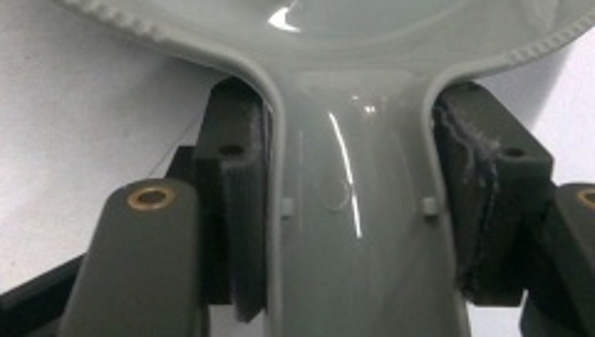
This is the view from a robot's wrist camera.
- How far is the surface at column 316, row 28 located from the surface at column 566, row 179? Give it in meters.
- 0.076m.
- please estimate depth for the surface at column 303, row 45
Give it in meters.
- 0.123m.
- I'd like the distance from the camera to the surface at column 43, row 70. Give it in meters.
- 0.116m.
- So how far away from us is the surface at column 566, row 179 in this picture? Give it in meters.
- 0.138m.
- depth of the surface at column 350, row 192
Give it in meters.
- 0.093m.
